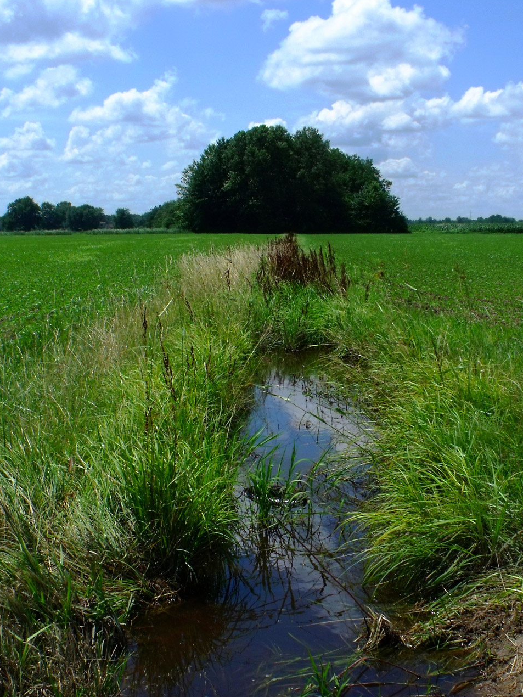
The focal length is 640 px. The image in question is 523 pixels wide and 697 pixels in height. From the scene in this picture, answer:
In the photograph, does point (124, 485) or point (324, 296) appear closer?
point (124, 485)

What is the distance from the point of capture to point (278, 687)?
9.82 ft

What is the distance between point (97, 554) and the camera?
12.1 feet

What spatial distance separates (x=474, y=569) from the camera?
3622 millimetres

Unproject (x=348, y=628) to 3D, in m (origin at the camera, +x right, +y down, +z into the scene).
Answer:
(0.46, 1.44, 3.42)

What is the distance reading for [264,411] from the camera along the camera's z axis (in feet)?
24.1

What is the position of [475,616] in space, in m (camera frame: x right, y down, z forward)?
(1.08, 1.34, 3.28)

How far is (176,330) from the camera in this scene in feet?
26.6

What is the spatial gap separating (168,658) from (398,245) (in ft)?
115

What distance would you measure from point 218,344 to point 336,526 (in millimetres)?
3650

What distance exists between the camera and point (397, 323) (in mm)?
8332

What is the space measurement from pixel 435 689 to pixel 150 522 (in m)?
1.84

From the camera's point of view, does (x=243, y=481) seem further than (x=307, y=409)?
No

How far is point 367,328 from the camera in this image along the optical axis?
28.7ft

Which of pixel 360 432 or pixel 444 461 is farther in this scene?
pixel 360 432

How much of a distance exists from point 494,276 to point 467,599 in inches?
580

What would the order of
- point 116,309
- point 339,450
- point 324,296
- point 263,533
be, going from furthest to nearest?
point 324,296 > point 116,309 > point 339,450 > point 263,533

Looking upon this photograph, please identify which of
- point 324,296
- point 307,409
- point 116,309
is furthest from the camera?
point 324,296

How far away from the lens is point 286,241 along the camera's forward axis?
1777 cm

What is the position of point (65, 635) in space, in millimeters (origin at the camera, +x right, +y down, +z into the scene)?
(-890, 1304, 3115)

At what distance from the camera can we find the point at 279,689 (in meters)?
2.98

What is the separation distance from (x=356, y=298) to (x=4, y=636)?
834 cm

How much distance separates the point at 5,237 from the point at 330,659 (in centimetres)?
6787
